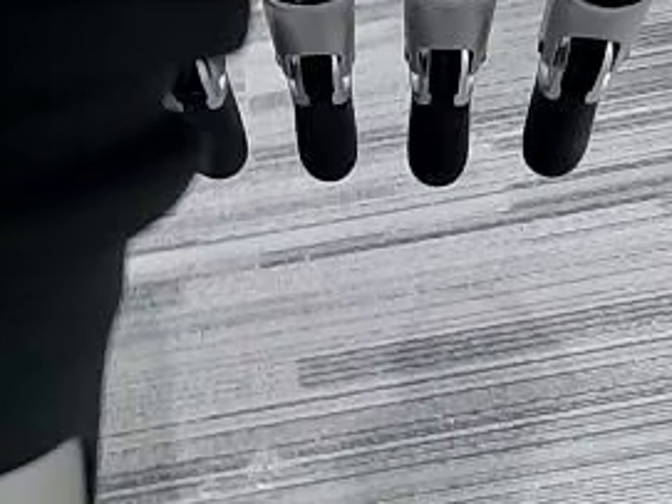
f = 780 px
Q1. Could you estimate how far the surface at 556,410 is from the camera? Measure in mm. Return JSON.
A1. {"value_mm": 602}

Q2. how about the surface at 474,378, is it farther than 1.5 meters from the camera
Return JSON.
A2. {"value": false}

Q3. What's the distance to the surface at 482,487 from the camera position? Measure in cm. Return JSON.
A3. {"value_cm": 58.3}

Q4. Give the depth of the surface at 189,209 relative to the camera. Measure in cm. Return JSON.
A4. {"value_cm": 75.7}

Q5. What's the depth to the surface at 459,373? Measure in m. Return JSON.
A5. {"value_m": 0.634}

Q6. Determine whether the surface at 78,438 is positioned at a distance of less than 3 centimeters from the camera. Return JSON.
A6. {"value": false}

